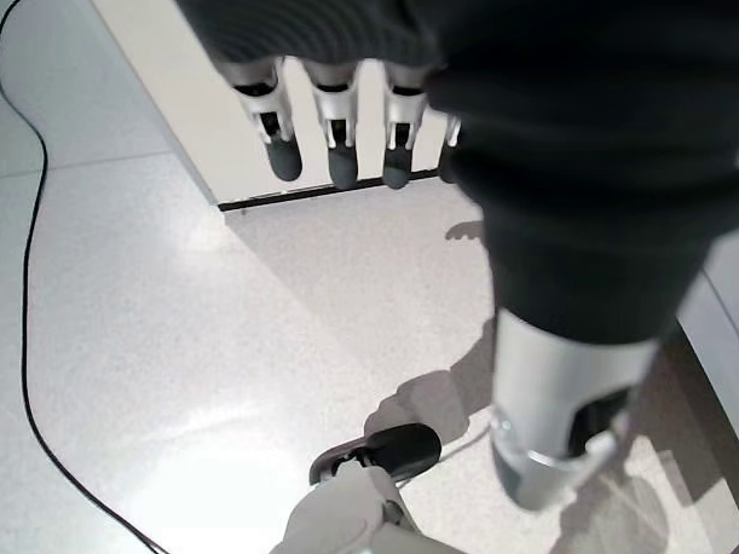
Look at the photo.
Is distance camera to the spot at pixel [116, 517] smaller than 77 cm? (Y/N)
Y
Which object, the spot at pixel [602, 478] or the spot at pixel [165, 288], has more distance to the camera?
It's the spot at pixel [165, 288].
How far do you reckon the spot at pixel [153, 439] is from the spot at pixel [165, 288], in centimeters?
About 24.5 cm.
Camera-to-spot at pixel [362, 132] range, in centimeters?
Around 62.3 cm.
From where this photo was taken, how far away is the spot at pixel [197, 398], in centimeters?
That's 57.0 cm.
